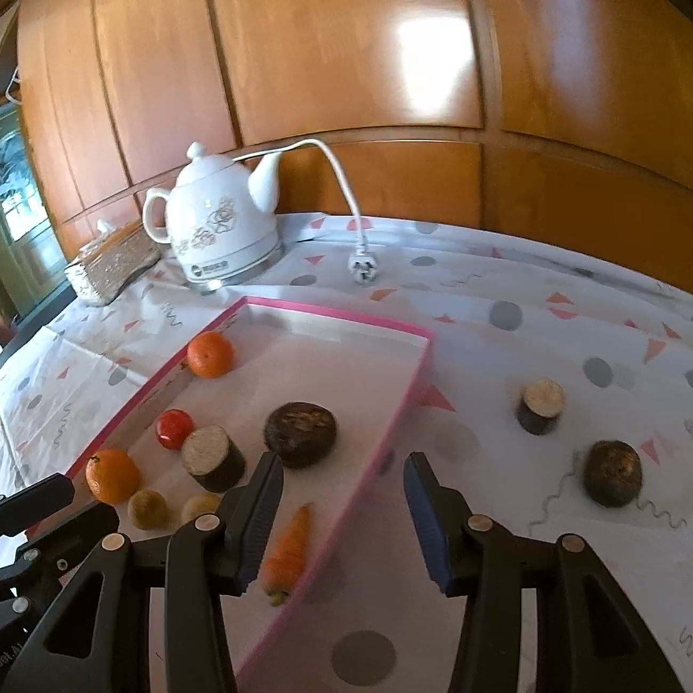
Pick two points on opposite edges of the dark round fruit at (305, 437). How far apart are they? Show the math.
Real span ≈ 4.1 cm
Endpoints: (277, 408), (324, 457)
Apparent span = sqrt((324 - 277)^2 + (457 - 408)^2) = 68 px
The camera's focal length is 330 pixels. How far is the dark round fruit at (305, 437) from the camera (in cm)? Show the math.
Distance from the camera = focal length * real span / apparent span = 330 * 4.1 / 68 = 19.9 cm
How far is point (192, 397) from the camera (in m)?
0.25
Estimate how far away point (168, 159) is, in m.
0.49
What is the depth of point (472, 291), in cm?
30.7
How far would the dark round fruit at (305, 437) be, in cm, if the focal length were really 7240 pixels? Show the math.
Distance from the camera = focal length * real span / apparent span = 7240 * 4.1 / 68 = 436.5 cm
